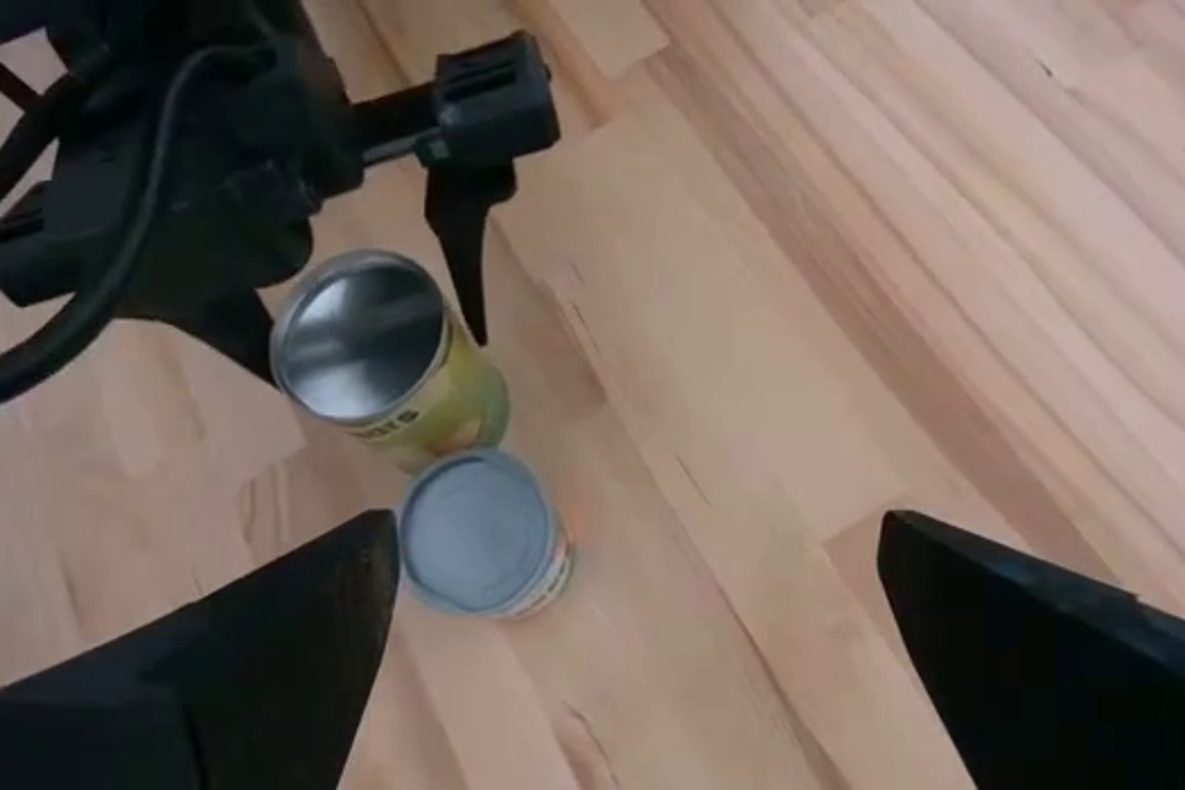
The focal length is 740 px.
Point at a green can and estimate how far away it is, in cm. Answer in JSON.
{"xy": [380, 348], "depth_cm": 26.6}
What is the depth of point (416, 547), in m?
0.283
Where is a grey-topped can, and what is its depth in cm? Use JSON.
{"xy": [479, 536], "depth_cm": 28.1}
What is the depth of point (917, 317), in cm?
33.8
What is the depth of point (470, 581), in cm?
27.6
